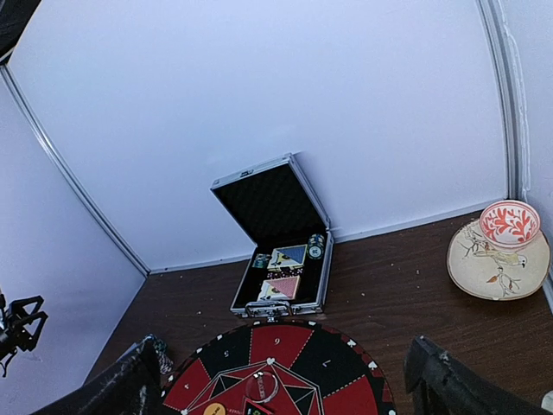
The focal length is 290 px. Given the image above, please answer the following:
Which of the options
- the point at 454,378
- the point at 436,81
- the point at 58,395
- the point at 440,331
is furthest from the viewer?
the point at 58,395

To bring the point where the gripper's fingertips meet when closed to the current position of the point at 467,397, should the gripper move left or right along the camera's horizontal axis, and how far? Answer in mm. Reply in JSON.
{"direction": "right", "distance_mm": 47}

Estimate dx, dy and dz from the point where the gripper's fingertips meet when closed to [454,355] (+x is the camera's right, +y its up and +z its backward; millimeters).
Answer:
(257, -169, -251)

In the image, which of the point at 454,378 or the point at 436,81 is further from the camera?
the point at 436,81

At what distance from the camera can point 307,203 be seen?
0.63m

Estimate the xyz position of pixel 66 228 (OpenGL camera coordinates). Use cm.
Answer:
(-70.5, -7.7, -78.4)

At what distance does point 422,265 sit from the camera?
509 millimetres

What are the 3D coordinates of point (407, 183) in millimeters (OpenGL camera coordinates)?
(269, 46, -584)

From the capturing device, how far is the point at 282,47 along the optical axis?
0.48m

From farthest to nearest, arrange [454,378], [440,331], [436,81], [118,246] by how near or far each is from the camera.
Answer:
[118,246] → [436,81] → [440,331] → [454,378]

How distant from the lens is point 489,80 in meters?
0.41

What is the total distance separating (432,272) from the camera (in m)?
0.48

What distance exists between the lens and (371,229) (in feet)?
2.18

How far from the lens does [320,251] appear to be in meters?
0.64

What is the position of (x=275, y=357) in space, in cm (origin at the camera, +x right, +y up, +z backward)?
(-1.0, -28.0, -49.2)

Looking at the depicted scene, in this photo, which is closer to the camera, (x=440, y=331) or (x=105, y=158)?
(x=440, y=331)

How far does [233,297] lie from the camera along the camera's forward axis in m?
0.68

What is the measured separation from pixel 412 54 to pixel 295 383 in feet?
1.97

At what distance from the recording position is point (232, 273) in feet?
2.52

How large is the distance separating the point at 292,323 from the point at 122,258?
74.3 cm

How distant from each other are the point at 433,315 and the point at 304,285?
26.4 centimetres

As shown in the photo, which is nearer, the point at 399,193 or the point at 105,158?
the point at 399,193

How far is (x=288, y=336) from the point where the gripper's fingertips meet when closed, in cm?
47.1

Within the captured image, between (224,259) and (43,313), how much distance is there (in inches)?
21.01

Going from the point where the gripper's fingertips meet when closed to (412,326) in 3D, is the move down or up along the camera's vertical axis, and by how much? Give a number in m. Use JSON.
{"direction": "down", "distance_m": 0.145}

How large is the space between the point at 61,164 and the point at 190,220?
522 millimetres

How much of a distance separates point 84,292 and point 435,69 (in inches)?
44.08
